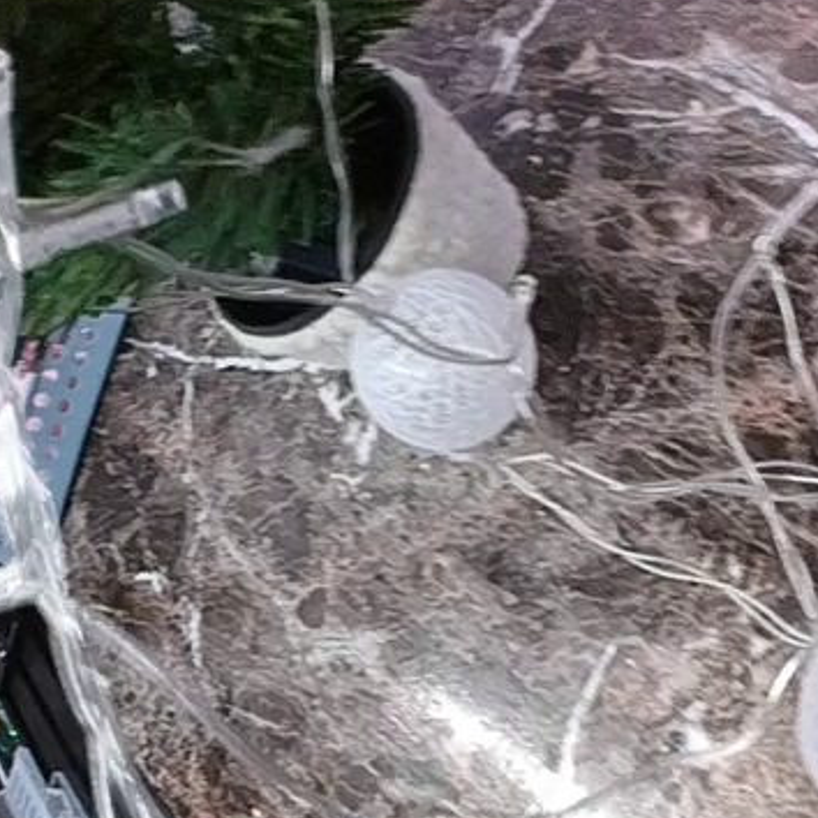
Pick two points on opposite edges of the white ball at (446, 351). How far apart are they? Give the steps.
Physical size ≈ 4.9 cm
Edge pixels: (402, 441), (483, 279)
Size in the image = sqrt((483 - 402)^2 + (441 - 279)^2) = 181 px
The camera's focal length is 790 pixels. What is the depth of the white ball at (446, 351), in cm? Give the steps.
Distance from the camera = focal length * physical size / size in the image = 790 * 4.9 / 181 = 21.4 cm
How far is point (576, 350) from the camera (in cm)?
23.8
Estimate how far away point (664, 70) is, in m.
0.23
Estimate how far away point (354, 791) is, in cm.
27.2
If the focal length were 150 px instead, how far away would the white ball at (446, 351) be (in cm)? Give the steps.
Distance from the camera = focal length * physical size / size in the image = 150 * 4.9 / 181 = 4.1 cm
